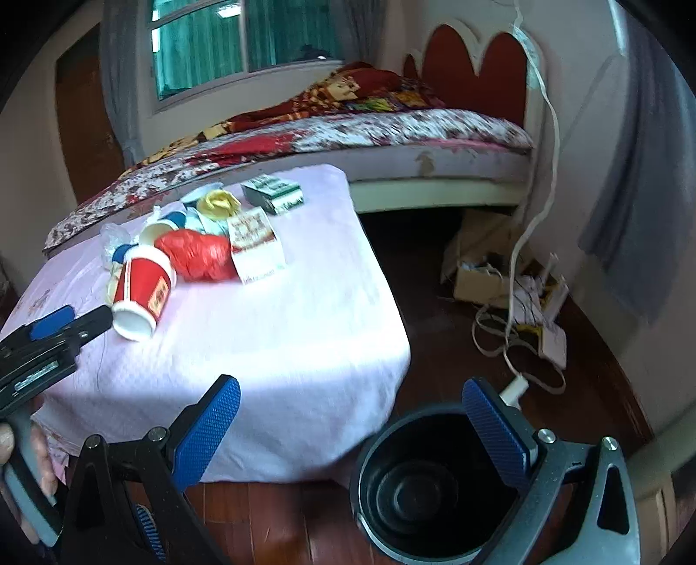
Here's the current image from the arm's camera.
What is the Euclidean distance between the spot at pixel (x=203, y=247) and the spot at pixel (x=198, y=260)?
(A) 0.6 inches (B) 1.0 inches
A
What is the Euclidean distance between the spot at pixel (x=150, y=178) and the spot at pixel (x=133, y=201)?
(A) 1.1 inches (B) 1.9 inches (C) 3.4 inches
C
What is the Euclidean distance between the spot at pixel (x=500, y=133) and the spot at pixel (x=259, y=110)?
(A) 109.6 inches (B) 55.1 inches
B
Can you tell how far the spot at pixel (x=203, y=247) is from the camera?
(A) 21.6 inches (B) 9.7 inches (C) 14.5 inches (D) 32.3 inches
B
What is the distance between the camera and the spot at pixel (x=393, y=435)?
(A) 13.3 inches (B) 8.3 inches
A
